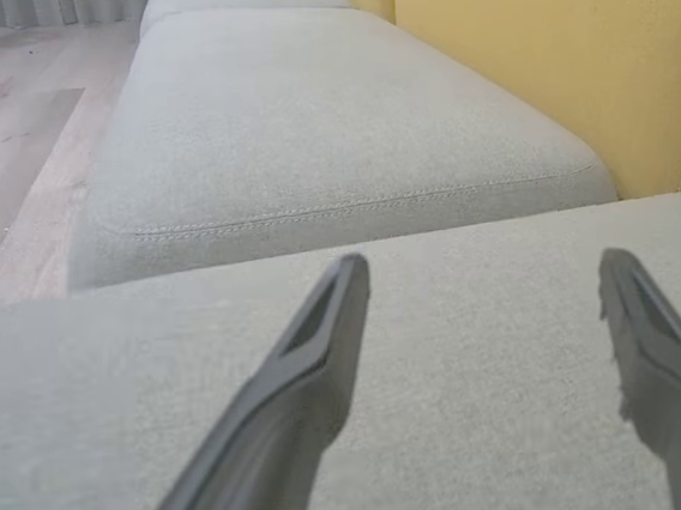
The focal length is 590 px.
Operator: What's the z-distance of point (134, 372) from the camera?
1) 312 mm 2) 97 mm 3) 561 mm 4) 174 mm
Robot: 1
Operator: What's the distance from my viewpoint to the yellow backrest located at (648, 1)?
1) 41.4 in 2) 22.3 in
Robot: 2
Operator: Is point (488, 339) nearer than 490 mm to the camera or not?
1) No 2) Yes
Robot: 2
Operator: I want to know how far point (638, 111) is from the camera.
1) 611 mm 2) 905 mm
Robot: 1
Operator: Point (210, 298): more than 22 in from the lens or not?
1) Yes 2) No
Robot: 2
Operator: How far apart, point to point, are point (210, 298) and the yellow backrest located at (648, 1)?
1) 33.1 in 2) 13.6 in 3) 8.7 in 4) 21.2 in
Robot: 4
